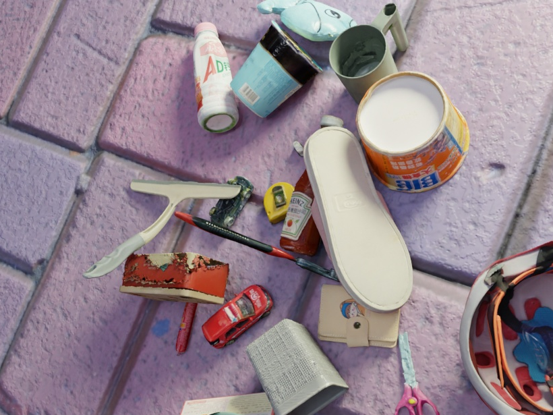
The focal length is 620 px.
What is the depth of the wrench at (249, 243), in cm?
90.2
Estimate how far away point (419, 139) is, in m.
0.80
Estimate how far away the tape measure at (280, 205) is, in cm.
95.8
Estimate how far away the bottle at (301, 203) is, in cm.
91.1
